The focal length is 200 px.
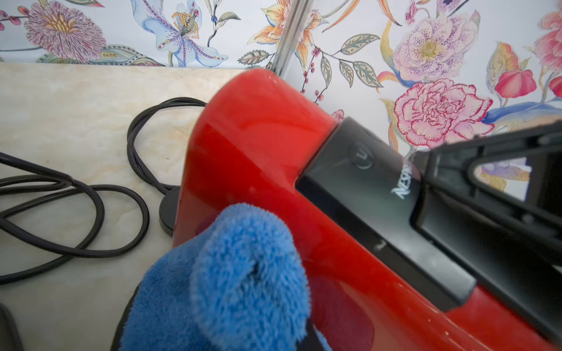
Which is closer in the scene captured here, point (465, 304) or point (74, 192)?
point (465, 304)

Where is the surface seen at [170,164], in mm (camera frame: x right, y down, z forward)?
(-151, -8, 275)

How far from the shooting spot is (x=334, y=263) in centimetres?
8.1

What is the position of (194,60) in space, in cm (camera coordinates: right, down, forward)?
(-19.9, -24.7, 46.9)

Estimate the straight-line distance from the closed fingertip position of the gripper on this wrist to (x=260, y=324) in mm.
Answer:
53

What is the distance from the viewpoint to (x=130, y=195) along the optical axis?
0.741ft

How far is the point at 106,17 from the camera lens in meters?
0.327

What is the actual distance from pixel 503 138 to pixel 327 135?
0.203 ft

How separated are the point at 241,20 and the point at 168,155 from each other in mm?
373

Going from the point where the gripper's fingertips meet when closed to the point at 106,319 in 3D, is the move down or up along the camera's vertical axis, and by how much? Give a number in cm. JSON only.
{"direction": "down", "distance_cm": 6.8}

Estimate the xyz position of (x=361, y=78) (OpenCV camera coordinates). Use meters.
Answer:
(0.200, -0.209, 0.474)

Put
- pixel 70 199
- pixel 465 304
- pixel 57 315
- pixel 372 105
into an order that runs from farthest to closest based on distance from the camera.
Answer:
pixel 372 105 → pixel 70 199 → pixel 57 315 → pixel 465 304

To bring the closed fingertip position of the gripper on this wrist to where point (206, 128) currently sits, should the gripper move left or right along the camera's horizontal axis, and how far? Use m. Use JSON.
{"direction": "left", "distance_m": 0.034}

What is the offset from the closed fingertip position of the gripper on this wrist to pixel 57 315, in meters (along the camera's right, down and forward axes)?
(-0.179, 0.059, 0.064)

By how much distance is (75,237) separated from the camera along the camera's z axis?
0.191 metres

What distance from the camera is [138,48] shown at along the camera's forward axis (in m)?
0.385

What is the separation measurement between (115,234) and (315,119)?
0.233 m

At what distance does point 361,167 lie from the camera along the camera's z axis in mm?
81

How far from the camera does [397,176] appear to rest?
0.082 meters

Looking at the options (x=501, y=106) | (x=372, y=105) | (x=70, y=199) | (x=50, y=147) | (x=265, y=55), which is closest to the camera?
(x=70, y=199)

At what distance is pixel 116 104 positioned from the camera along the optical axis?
0.301 m

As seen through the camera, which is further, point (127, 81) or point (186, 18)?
point (186, 18)

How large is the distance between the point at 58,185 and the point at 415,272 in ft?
0.994

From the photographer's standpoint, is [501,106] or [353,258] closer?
[353,258]

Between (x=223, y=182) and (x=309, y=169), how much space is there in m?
0.042

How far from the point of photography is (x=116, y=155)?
255 mm

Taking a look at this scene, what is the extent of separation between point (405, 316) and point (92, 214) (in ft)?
0.909
